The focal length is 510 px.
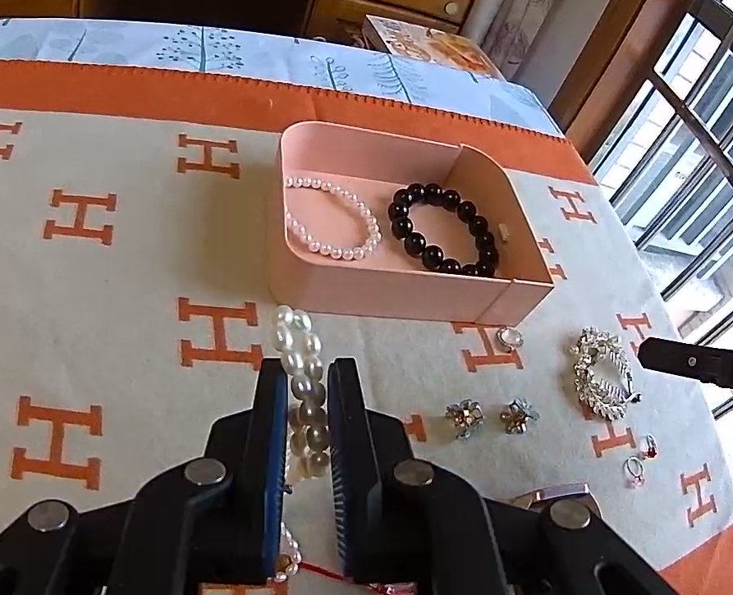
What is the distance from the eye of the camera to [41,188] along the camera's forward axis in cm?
28.3

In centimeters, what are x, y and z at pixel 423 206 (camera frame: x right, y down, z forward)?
(4.6, -7.1, 39.3)

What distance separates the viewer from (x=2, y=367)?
0.214 m

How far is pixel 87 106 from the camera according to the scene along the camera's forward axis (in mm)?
339

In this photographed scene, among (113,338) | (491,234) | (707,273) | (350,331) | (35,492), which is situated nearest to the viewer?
(35,492)

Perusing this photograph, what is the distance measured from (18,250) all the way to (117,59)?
0.235m

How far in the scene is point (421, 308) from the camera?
1.041ft

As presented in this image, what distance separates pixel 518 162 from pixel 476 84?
14.7cm

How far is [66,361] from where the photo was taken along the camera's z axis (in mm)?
232

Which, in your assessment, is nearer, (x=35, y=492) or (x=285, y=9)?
(x=35, y=492)

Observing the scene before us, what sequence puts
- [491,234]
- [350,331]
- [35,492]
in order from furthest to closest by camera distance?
[491,234], [350,331], [35,492]

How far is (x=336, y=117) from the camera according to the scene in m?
0.428

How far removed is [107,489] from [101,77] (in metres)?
0.342

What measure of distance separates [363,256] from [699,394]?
1.116ft

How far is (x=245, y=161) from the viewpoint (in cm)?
36.1

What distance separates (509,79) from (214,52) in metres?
0.856

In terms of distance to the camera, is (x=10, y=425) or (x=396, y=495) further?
(x=10, y=425)

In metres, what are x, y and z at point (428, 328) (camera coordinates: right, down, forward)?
(0.041, 0.021, 0.328)

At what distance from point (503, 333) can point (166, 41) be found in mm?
412

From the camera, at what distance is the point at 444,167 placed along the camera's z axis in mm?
393

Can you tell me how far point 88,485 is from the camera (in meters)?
0.203

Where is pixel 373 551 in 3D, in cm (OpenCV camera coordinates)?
(0.2, 3.9, 7.1)

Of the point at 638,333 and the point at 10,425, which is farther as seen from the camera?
the point at 638,333
